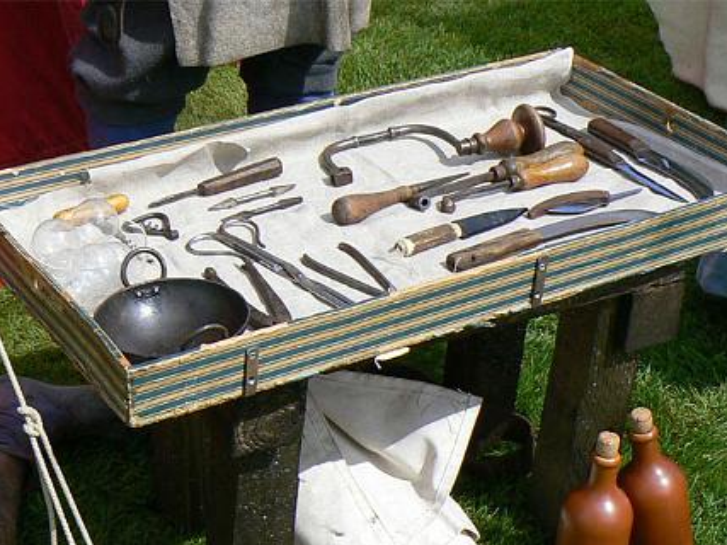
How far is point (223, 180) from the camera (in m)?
2.992
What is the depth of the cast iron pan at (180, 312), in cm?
262.3
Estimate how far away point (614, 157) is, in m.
3.086
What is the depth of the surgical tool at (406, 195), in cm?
289.3
